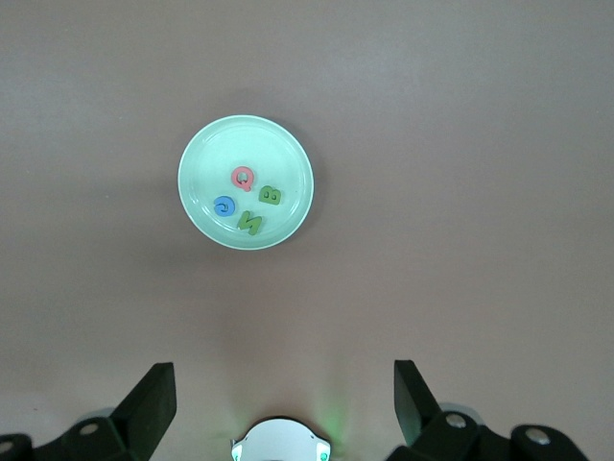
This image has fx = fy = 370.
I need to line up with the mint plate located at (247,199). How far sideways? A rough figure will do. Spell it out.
seventy-nine millimetres to the left
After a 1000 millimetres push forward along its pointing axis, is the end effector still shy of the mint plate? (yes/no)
no
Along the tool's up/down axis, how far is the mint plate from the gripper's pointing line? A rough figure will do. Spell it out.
sixty-two millimetres up
